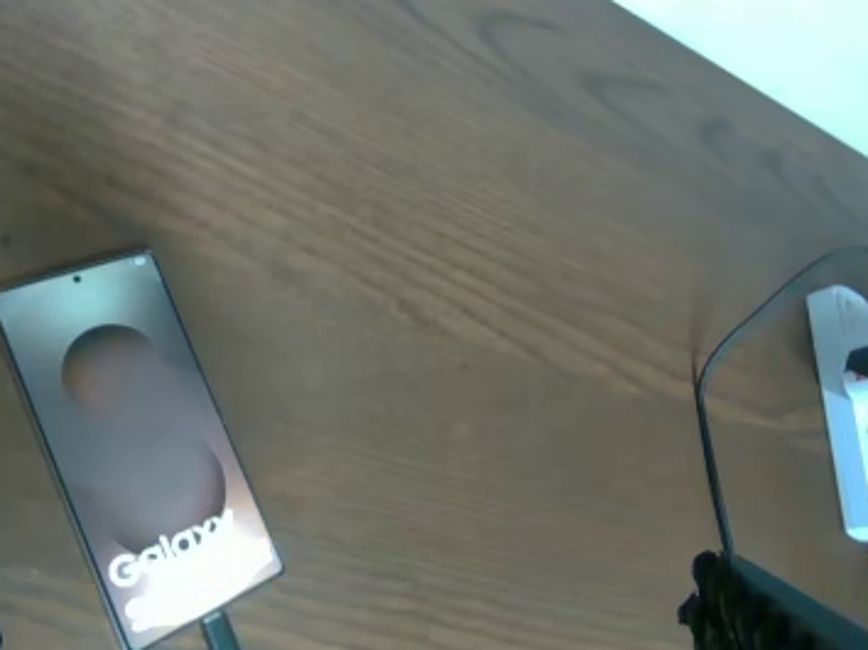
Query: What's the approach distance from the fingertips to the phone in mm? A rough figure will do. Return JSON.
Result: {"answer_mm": 207}
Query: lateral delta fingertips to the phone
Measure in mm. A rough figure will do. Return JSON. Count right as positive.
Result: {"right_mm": -91}
